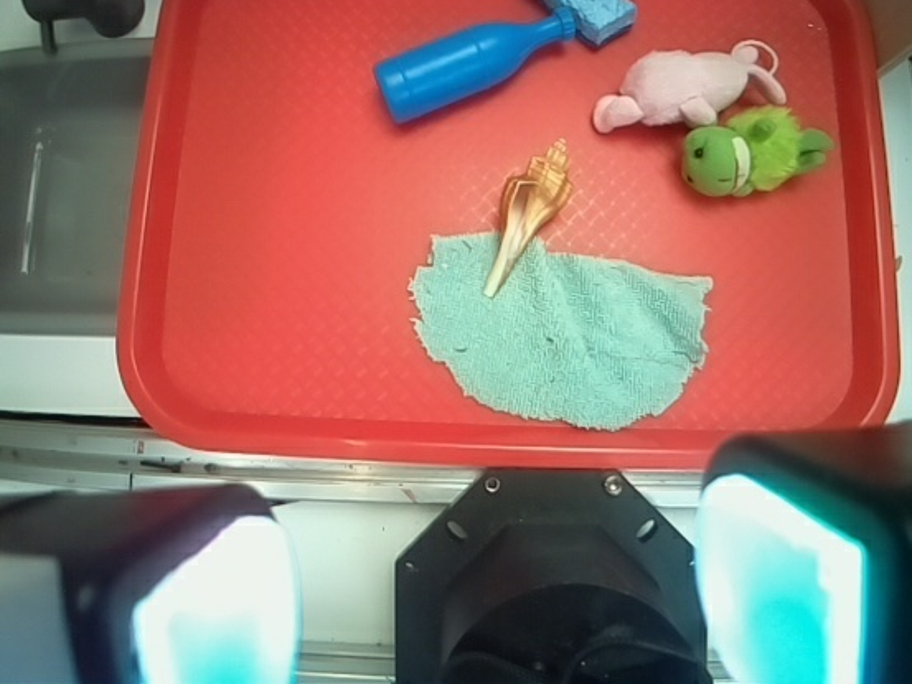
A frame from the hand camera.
Not the length, the width: how wide is the blue bottle? Answer: 3.0 cm
Quick question, how long is the blue bottle? Answer: 10.7 cm
How far back from the lens is the pink plush mouse? Answer: 26.4 cm
